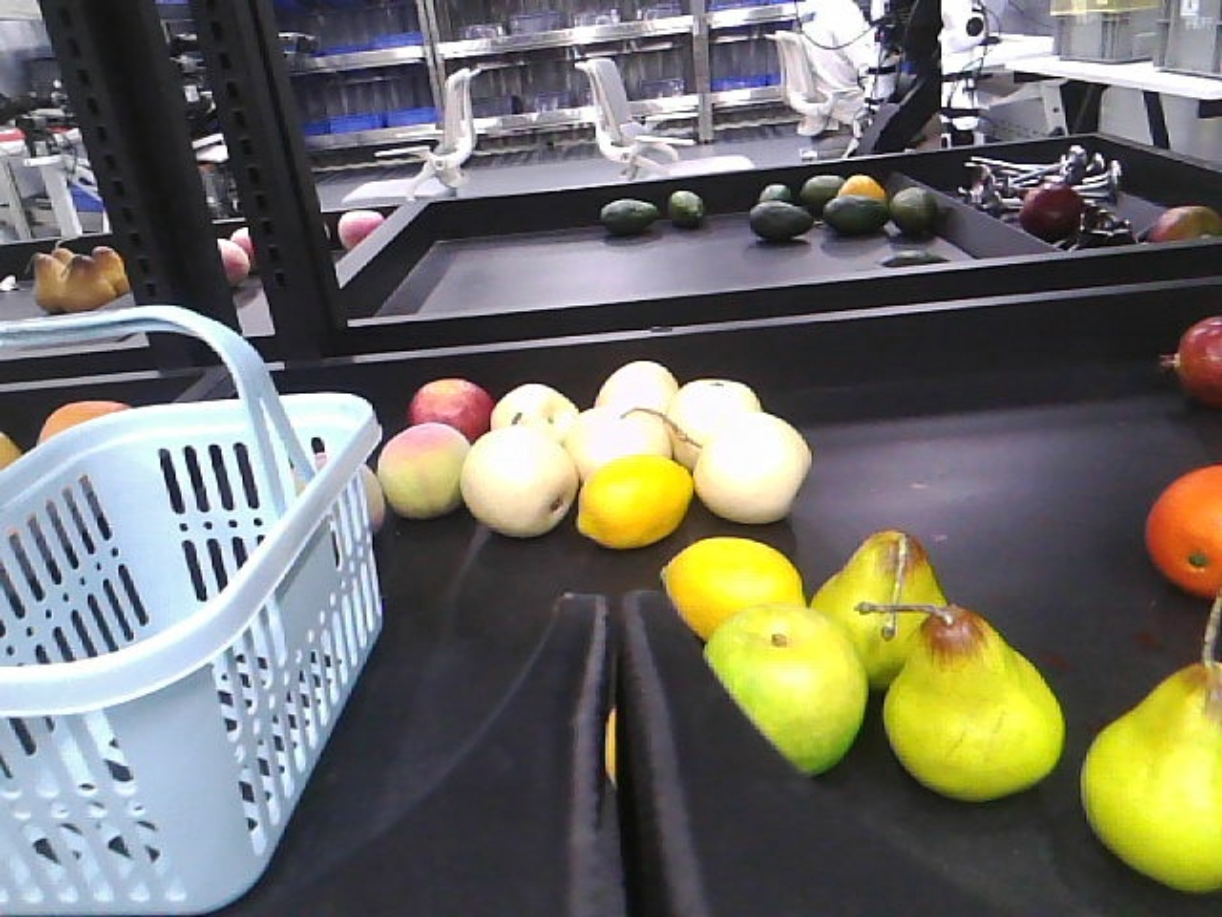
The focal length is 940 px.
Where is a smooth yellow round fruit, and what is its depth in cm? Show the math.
Position in the image: (634, 501)
Edges: (579, 501), (690, 501)
Apparent size = 690 − 579 = 111 px
Real size ≈ 8.0 cm
Depth = focal length × real size / apparent size = 940 × 8.0 / 111 = 67.7 cm
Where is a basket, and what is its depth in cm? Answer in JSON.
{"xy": [138, 530], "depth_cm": 60.9}
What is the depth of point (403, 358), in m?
0.92
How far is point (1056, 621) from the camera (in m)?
0.56
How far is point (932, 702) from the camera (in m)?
0.42
